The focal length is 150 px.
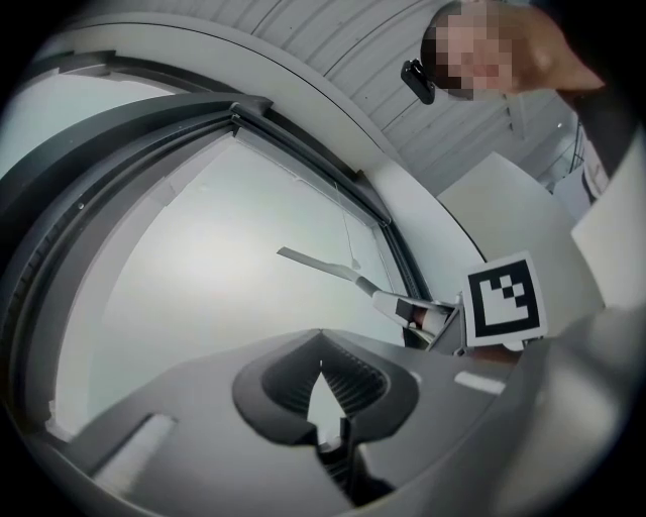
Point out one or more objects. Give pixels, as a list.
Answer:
- squeegee [329, 267]

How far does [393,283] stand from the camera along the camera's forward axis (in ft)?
1.882

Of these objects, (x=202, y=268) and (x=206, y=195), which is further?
(x=206, y=195)

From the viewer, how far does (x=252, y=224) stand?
275 millimetres

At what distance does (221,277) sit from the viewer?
188mm

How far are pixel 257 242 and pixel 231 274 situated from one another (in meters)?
0.081

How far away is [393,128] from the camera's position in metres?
1.089

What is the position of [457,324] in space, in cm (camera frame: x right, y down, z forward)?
(10.8, 5.3, 9.5)

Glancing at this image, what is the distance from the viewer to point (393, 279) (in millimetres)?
580

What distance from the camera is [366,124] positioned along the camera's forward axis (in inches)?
36.69

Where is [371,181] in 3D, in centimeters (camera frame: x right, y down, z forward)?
(35.5, -58.7, 104.4)

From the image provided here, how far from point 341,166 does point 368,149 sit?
257 millimetres

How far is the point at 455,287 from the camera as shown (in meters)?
0.450

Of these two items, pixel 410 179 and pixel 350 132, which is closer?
pixel 410 179

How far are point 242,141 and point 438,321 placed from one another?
25.11 inches

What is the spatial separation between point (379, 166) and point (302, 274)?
3.749 feet

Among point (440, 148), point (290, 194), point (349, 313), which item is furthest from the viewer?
point (440, 148)

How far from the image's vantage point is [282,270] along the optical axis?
0.883ft
